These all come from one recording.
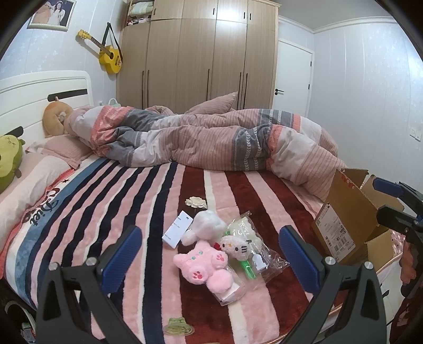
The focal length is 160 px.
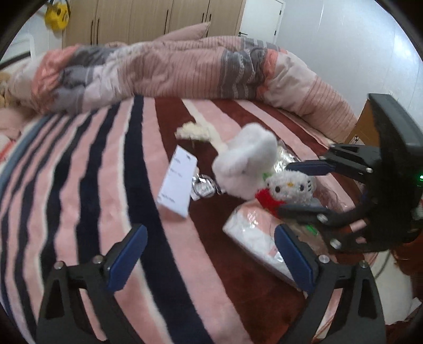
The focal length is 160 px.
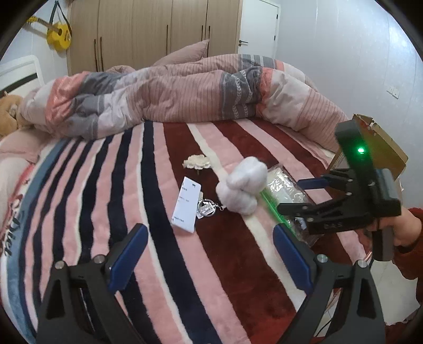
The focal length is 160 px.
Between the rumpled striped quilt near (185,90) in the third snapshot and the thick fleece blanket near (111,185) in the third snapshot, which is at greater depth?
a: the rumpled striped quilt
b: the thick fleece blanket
a
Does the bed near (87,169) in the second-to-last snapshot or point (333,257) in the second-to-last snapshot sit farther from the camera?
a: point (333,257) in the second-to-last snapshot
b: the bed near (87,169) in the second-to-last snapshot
b
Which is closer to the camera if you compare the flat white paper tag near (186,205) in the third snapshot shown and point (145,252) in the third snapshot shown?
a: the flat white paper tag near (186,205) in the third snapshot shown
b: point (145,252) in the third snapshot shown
b
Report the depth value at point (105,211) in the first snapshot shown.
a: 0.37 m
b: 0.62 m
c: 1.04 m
a
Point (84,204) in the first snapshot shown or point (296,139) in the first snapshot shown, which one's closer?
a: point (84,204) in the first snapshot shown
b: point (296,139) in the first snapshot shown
a
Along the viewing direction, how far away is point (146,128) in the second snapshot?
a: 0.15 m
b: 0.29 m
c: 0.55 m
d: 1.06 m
b
